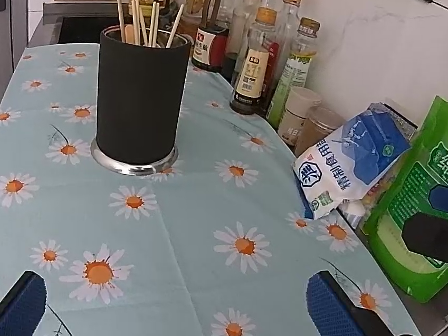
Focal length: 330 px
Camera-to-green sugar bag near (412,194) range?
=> That's 312 mm.
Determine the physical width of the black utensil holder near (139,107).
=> 101 mm, roughly.
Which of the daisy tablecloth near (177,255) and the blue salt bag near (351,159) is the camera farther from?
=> Probably the blue salt bag.
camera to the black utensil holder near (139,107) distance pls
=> Somewhere near 362 mm.
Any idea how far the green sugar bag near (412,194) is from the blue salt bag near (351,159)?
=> It comes to 104 mm.
